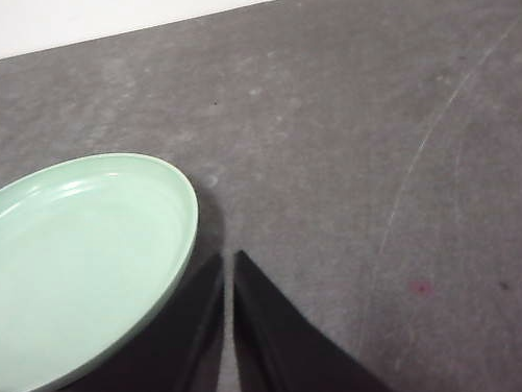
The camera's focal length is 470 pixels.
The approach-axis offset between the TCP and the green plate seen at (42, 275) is 157 mm.
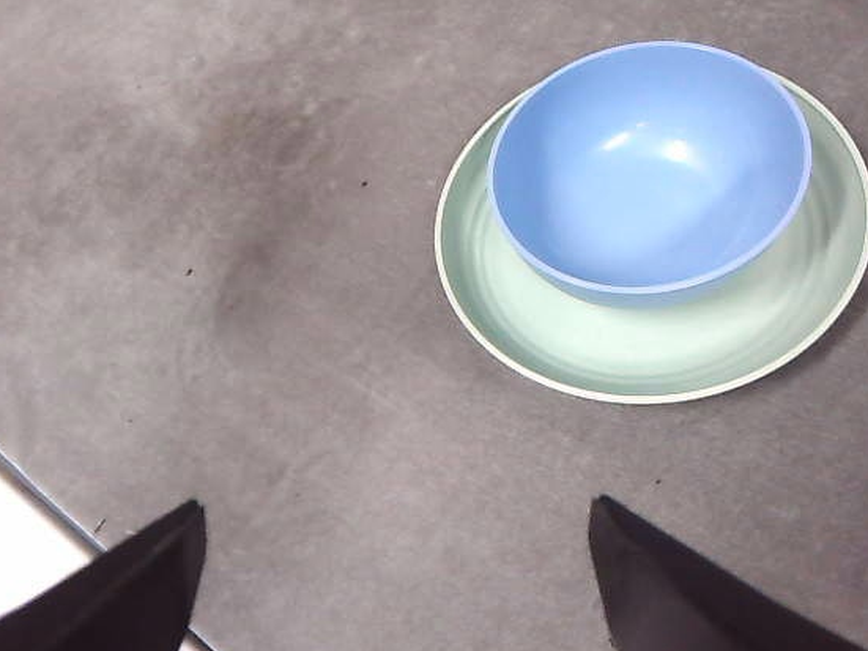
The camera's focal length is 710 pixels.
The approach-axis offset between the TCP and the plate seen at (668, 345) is 212 mm.
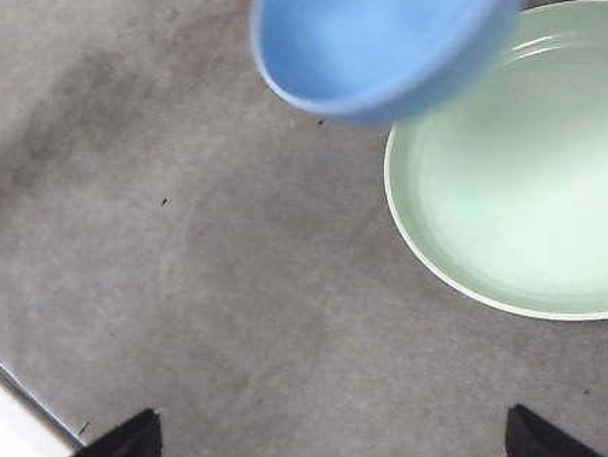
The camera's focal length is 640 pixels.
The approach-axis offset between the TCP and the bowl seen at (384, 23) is 303 mm.
